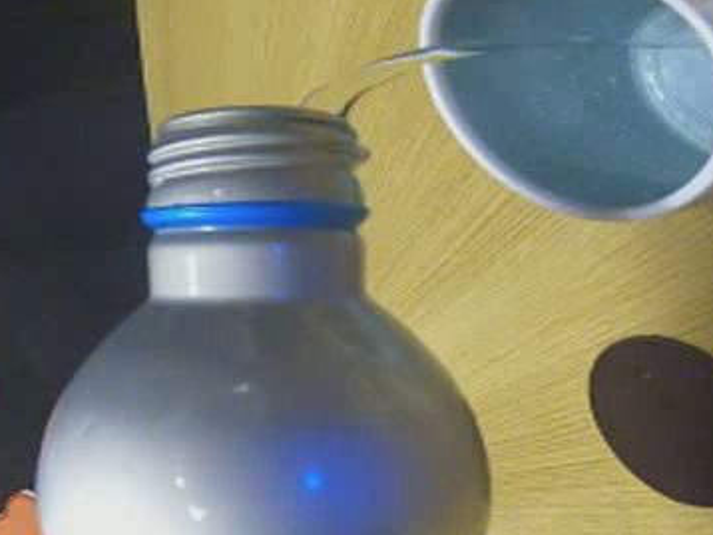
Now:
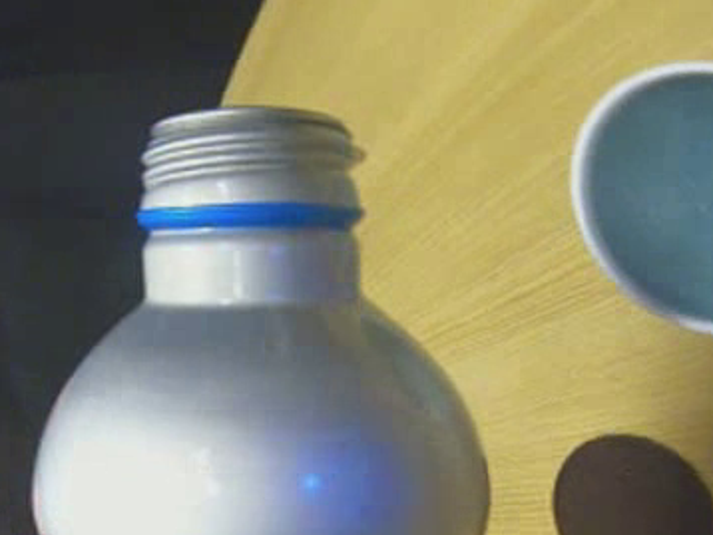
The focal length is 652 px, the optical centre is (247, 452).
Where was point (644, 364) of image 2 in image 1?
[625, 262]
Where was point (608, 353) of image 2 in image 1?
[586, 259]
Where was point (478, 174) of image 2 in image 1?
[414, 118]
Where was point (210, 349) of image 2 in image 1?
moved
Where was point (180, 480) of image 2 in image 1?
moved
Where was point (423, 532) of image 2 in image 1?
moved
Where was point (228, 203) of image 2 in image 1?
moved
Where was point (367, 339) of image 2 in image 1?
moved
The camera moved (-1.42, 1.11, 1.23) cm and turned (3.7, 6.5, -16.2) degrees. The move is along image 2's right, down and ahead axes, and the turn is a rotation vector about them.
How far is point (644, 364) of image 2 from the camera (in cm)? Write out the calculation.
Match in image 1: (625, 262)
Lens distortion: too large to triangulate
Depth ≈ 18.5 cm
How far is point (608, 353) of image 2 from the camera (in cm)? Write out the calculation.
Match in image 1: (586, 259)
Lens distortion: too large to triangulate
Depth ≈ 19.9 cm
